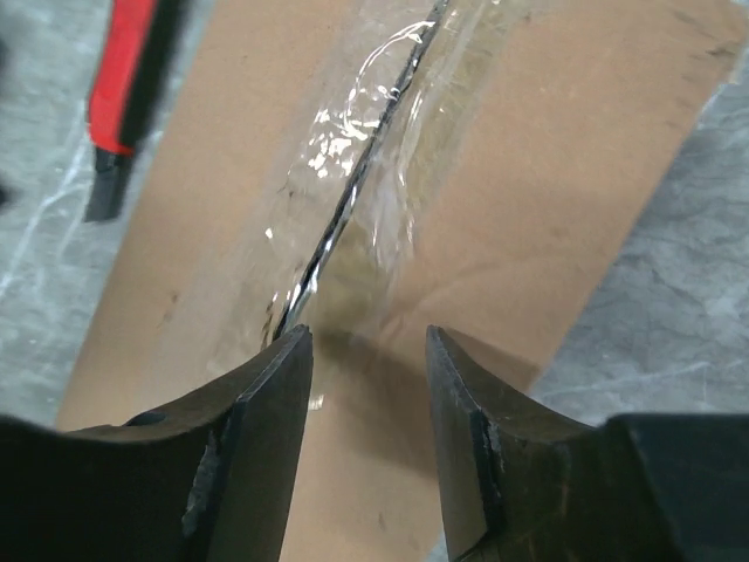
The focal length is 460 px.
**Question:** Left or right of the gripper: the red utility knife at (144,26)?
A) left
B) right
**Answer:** A

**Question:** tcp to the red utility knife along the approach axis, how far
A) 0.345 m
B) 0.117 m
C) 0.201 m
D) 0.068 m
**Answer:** C

